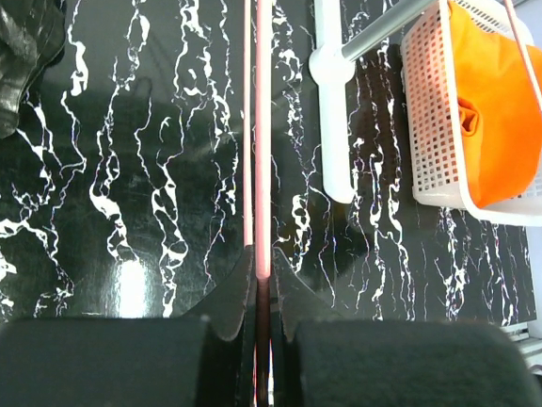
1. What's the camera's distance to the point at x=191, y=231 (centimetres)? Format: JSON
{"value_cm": 37}
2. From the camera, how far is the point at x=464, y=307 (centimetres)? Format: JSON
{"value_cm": 59}
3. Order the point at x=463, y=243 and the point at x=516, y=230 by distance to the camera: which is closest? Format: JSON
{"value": "point at x=463, y=243"}
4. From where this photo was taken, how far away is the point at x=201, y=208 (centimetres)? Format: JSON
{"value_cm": 38}
